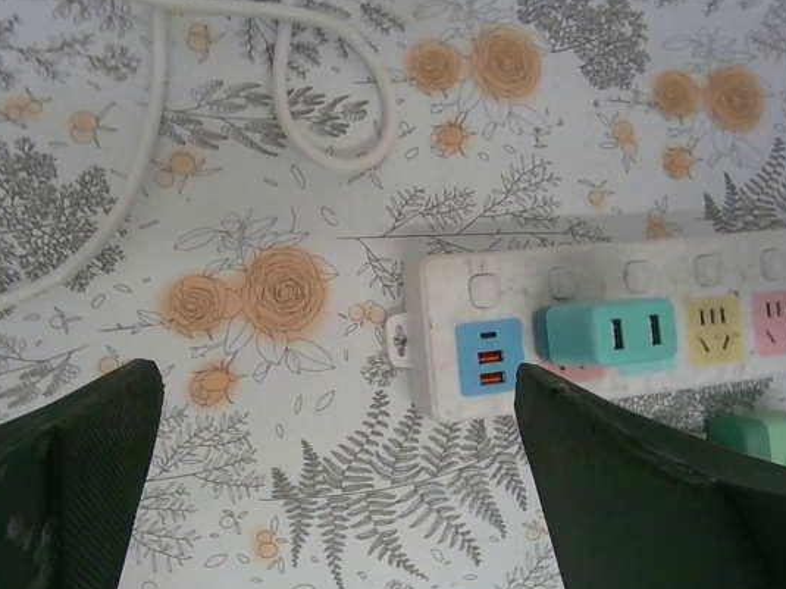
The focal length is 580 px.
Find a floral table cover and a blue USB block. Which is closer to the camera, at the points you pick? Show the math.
Floral table cover: at (592, 93), depth ≈ 32.0 cm
Blue USB block: at (491, 354), depth ≈ 27.2 cm
Comparison: 27.2 < 32.0
Closer to the camera: blue USB block
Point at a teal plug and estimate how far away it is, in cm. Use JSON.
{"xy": [772, 435], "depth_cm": 30.3}
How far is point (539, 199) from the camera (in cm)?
31.1
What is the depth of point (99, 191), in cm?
26.7
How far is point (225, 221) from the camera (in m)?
0.278
